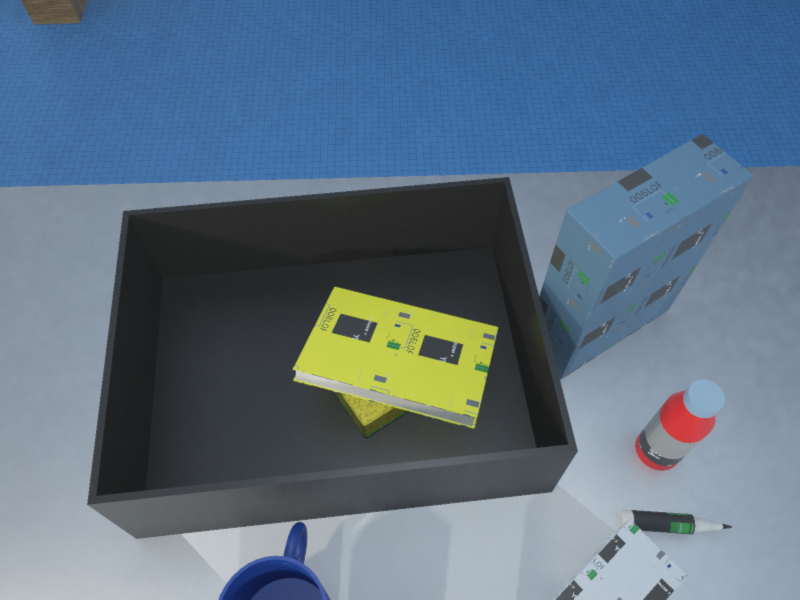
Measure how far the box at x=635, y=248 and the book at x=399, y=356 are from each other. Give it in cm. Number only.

24.3

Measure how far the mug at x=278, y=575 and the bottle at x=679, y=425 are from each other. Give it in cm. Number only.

37.8

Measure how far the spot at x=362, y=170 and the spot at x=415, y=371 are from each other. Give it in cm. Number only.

116.9

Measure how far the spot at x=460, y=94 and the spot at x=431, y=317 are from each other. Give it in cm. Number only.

132.2

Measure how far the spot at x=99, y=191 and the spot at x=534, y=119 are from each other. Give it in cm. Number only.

126.3

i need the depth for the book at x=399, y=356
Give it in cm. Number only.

67.8

